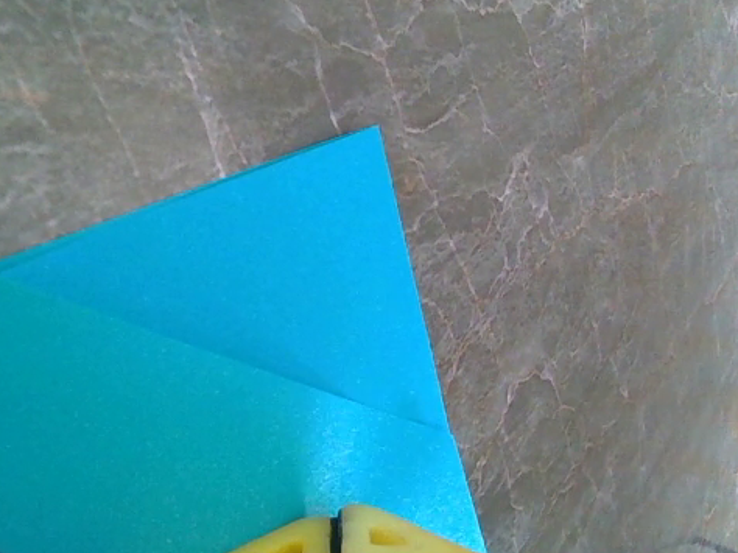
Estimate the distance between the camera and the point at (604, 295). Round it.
16 cm
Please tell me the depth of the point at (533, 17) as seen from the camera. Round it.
13 cm
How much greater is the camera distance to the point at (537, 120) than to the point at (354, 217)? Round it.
4 cm
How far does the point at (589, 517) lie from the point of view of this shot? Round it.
16 cm
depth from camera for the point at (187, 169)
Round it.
8 cm
